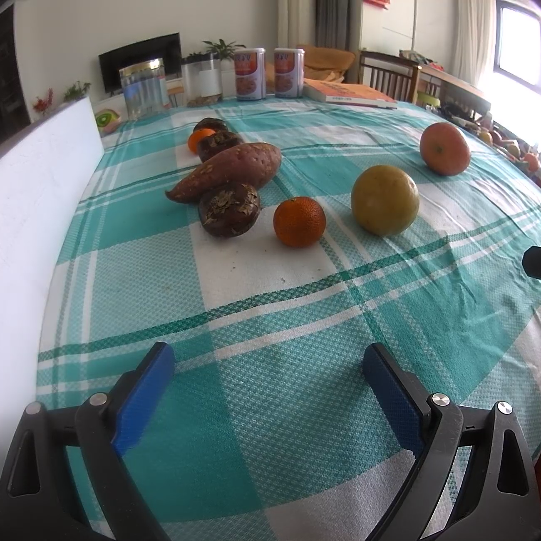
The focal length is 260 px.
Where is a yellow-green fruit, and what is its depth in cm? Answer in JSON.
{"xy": [385, 199], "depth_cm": 14.4}
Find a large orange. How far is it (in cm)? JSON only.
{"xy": [444, 148], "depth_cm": 21.5}
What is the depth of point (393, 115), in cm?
41.7
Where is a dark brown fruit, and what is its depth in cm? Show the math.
Position in the image: (229, 210)
Endpoints: (200, 222), (260, 199)
Span in the image = √((260 - 200)² + (222 - 199)²) = 64 px
Actual span ≈ 4.1 cm
Distance from the camera = focal length · actual span / span in the image = 260 · 4.1 / 64 = 16.7 cm
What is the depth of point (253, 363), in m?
0.113
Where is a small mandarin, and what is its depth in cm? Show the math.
Position in the image: (299, 222)
Endpoints: (273, 227), (326, 217)
Span in the image = √((326 - 273)² + (227 - 217)²) = 54 px
Actual span ≈ 3.2 cm
Distance from the camera = focal length · actual span / span in the image = 260 · 3.2 / 54 = 15.4 cm
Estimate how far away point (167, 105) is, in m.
0.408
